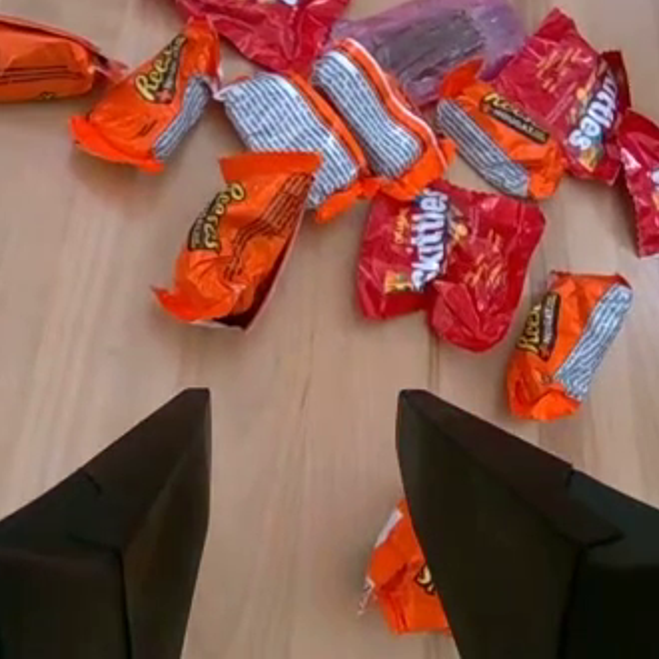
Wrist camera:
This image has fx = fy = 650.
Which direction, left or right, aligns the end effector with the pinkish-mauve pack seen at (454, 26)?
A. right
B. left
A
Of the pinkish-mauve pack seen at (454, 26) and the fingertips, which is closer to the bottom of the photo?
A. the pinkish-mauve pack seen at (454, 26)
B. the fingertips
B
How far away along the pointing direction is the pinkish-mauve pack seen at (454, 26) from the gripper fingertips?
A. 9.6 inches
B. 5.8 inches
A
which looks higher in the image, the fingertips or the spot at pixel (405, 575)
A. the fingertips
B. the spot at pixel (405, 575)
A
